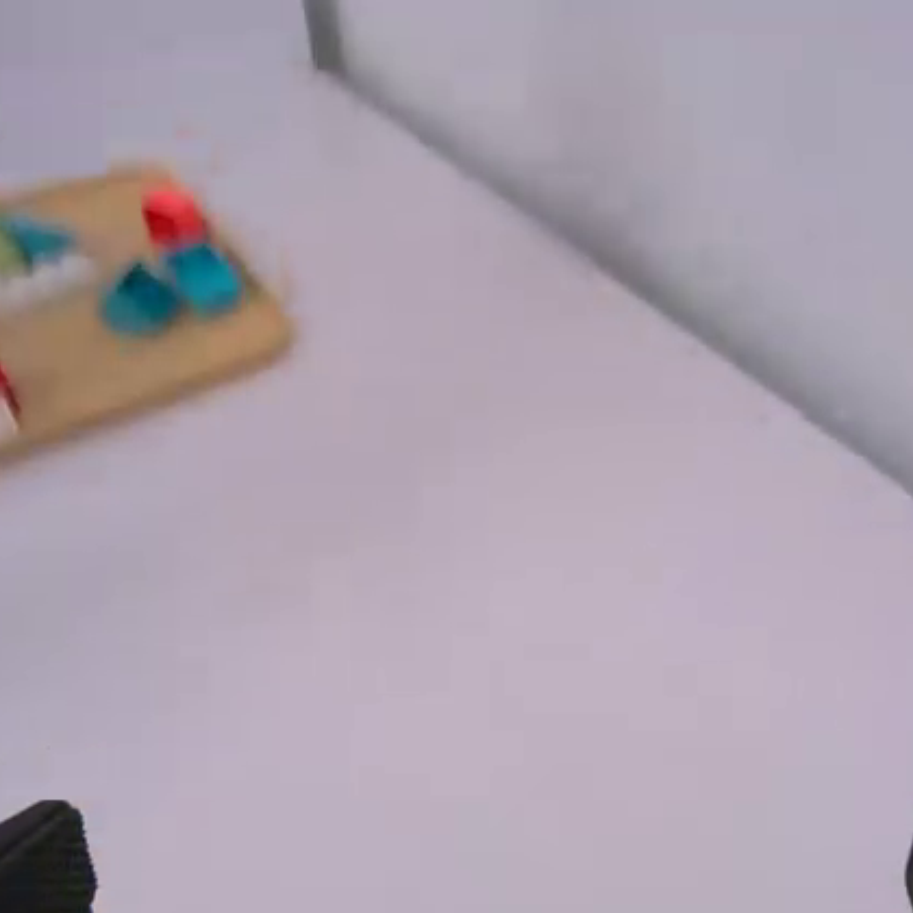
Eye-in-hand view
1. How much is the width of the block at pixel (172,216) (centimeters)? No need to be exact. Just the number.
4
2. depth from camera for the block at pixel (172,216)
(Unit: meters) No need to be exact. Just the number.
0.54
